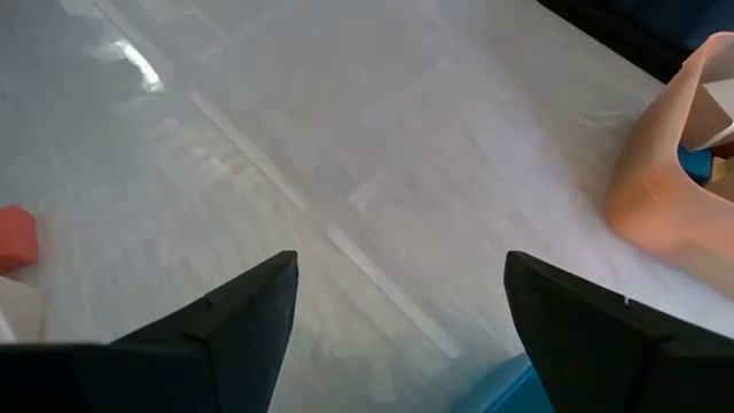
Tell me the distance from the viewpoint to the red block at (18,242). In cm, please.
19.6
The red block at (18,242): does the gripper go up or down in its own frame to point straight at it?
down
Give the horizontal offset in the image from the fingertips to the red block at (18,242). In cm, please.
left by 19.4
